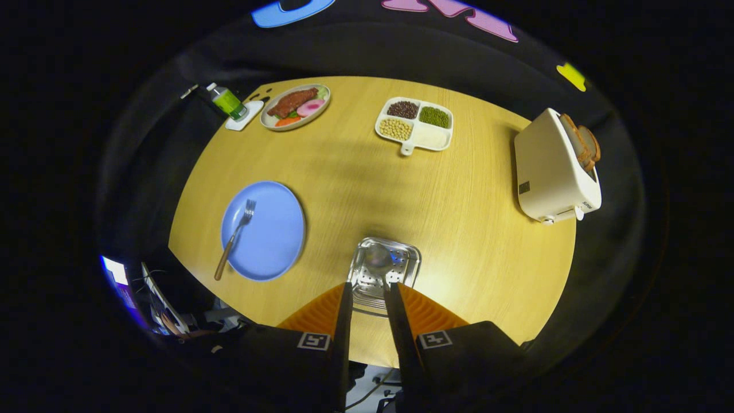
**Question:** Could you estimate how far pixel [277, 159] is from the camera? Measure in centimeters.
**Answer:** approximately 37.2 cm

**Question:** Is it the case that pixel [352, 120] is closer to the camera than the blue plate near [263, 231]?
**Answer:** no

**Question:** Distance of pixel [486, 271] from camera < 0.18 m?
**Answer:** no

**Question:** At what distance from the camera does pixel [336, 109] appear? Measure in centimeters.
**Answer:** approximately 39.9 cm

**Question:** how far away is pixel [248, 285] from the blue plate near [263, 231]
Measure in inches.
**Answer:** approximately 5.8 in

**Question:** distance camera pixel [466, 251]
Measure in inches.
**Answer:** approximately 11.1 in

